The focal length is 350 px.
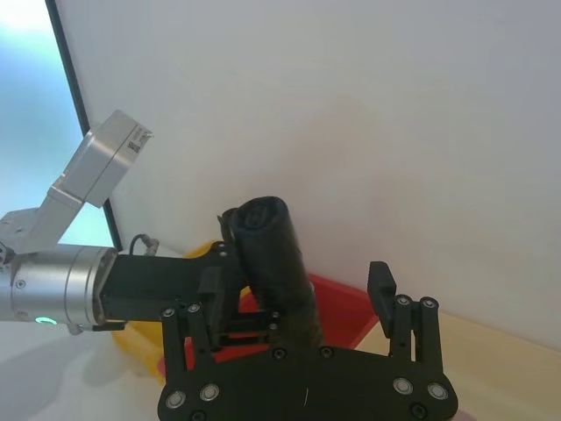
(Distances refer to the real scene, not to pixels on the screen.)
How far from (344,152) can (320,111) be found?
0.060 metres

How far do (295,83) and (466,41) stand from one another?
0.659 ft

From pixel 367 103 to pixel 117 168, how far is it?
0.973 feet

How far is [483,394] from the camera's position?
38.1 centimetres

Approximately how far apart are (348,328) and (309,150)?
25.9cm

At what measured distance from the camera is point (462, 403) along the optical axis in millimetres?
377

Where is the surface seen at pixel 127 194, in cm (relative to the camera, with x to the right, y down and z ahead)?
(-39.0, -4.1, 86.6)

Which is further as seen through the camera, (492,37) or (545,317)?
(545,317)

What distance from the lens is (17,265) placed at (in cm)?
22.3

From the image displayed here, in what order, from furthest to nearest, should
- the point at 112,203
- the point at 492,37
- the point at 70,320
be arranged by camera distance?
the point at 112,203 → the point at 492,37 → the point at 70,320

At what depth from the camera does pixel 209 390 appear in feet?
0.343

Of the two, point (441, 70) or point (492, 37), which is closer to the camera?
point (492, 37)

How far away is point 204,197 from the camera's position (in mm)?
656

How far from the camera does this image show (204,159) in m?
0.615

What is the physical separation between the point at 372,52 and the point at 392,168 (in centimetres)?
13.0

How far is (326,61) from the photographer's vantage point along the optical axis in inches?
16.03

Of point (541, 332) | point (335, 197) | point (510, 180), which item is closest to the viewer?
point (510, 180)

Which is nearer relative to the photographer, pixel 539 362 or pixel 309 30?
pixel 539 362

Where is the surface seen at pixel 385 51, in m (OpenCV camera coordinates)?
(0.109, -0.168, 0.361)

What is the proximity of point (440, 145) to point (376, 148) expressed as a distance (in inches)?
2.84

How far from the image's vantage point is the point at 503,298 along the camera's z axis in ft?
1.219

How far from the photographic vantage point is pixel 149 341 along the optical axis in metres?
0.407

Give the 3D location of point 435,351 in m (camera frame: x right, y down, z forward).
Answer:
(0.056, 0.052, 0.125)
